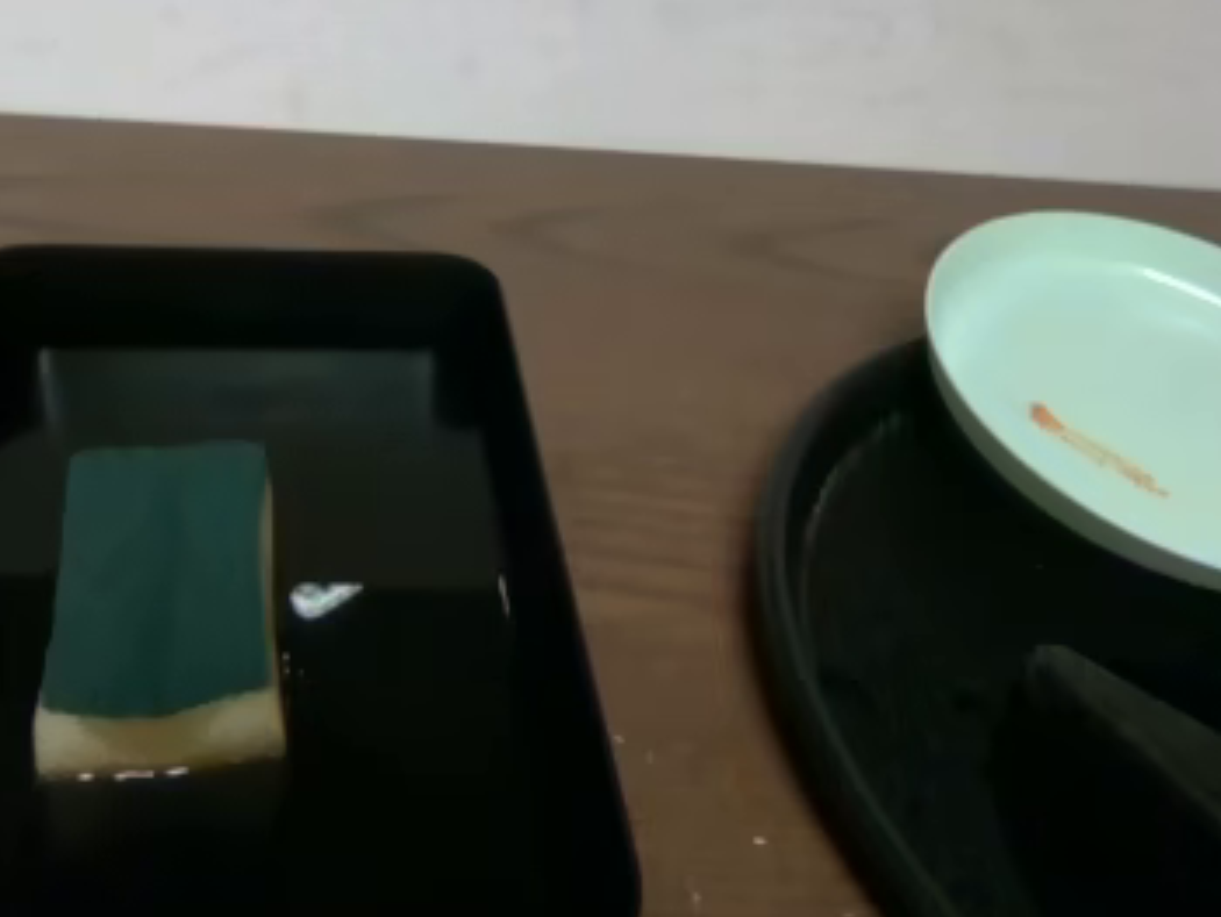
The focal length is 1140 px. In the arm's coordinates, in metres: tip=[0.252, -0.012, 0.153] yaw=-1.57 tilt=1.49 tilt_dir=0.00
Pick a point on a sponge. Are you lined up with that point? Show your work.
Sponge: at (158, 685)
Where the gripper would land if lowered vertically: below the image
Offset right in the image ~ -0.067 m
Offset up in the image ~ 0.119 m
Image right, in the arm's axes = (cos(yaw), sin(yaw)) = (cos(-1.57), sin(-1.57)) = (0.001, -1.000)
Image up, in the arm's axes = (-sin(yaw), cos(yaw)) = (1.000, 0.001)
Move = offset right * image right + offset up * image up = -0.067 * (0.001, -1.000) + 0.119 * (1.000, 0.001) = (0.119, 0.067) m
Goal = tip + move = (0.252, -0.012) + (0.119, 0.067) = (0.371, 0.055) m
Length of the move = sqrt(0.119**2 + 0.067**2) = 0.137 m
Lined up (within 0.02 m)? 0.137 >= 0.02, so no
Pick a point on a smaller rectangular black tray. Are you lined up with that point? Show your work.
Smaller rectangular black tray: at (444, 821)
Where the gripper would land if lowered vertically: below the image
Offset right in the image ~ 0.004 m
Offset up in the image ~ 0.104 m
Image right, in the arm's axes = (cos(yaw), sin(yaw)) = (cos(-1.57), sin(-1.57)) = (0.001, -1.000)
Image up, in the arm's axes = (-sin(yaw), cos(yaw)) = (1.000, 0.001)
Move = offset right * image right + offset up * image up = 0.004 * (0.001, -1.000) + 0.104 * (1.000, 0.001) = (0.104, -0.004) m
Goal = tip + move = (0.252, -0.012) + (0.104, -0.004) = (0.356, -0.016) m
Length of the move = sqrt(0.104**2 + (-0.004)**2) = 0.104 m
Lined up (within 0.02 m)? 0.104 >= 0.02, so no
